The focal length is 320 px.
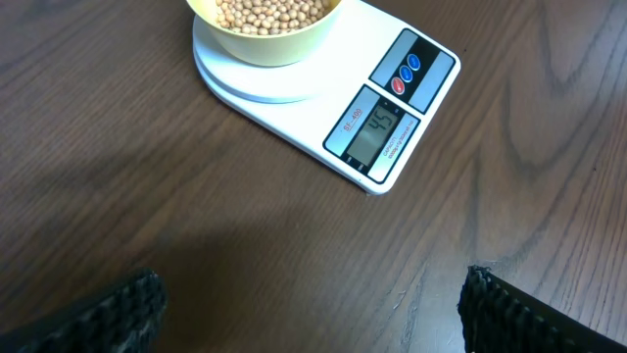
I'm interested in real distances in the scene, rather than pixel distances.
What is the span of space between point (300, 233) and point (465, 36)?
249mm

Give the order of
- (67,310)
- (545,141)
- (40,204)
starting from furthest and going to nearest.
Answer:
(545,141) → (40,204) → (67,310)

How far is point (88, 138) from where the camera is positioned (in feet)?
0.865

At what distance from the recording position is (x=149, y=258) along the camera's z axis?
0.231 m

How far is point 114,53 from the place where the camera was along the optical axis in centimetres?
29.4

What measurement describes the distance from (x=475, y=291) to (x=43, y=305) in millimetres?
273

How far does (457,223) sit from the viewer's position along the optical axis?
0.801 feet

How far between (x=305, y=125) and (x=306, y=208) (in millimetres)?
64

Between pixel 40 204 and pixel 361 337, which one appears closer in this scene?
pixel 361 337

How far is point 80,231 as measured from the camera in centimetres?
23.7

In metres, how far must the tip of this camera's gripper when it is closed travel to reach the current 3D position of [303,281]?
0.138

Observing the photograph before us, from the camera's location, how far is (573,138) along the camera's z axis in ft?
0.892

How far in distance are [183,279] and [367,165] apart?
6.21 inches

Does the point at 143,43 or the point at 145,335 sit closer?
the point at 145,335

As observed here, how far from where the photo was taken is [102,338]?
7.3cm

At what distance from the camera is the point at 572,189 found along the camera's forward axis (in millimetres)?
255

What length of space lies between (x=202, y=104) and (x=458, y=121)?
0.223 meters

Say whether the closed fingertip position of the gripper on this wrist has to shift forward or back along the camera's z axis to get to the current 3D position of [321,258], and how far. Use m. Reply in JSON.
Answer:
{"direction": "forward", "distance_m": 0.138}

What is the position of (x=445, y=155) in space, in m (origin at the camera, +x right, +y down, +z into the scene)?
(0.108, -0.018, 0.264)

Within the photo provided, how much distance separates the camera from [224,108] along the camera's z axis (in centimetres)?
27.6

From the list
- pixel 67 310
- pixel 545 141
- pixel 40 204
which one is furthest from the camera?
pixel 545 141

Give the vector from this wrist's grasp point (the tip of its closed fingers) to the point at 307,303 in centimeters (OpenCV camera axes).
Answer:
(-0.5, 5.5, 12.7)

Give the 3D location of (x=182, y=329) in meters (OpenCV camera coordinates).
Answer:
(-0.090, 0.104, 0.215)

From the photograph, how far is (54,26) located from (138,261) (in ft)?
0.824

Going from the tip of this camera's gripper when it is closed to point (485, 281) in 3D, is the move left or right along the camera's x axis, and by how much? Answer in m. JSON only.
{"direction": "right", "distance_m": 0.049}

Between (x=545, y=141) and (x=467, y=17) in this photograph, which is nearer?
(x=545, y=141)

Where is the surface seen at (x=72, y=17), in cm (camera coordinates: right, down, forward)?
(-23.8, -15.7, 30.9)
